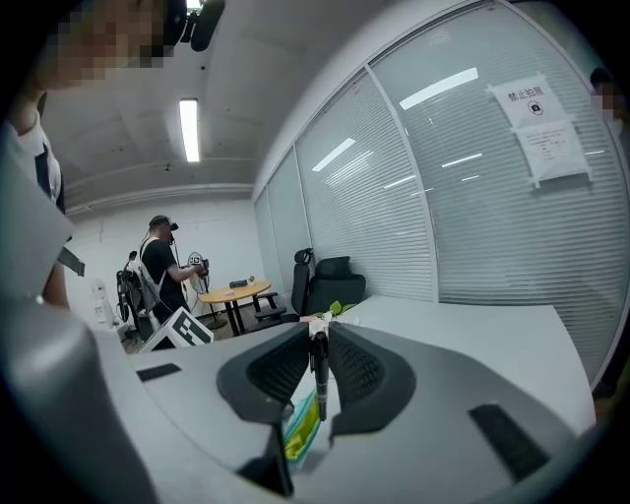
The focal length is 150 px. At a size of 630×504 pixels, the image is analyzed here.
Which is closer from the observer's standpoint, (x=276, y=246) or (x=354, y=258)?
(x=354, y=258)

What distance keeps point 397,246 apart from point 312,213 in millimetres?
881

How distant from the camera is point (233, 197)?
124.98 inches

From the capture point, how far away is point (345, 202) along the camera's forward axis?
1079 millimetres

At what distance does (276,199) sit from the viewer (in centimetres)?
215.6

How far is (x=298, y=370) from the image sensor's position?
9.0 cm

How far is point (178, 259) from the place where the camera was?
2506 millimetres

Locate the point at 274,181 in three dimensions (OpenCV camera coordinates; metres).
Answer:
(-0.680, -1.054, 2.148)

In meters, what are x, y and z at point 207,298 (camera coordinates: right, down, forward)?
(-1.412, 0.629, 1.596)

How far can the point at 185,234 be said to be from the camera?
2.623m

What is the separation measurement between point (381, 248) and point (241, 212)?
3321 mm

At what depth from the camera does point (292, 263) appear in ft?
6.443

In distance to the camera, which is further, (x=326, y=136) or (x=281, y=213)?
(x=281, y=213)

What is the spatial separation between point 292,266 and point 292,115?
194.1 centimetres

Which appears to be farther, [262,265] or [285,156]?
[262,265]

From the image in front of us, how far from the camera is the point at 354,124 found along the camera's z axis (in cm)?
88.0

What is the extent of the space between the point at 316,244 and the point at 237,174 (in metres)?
2.921
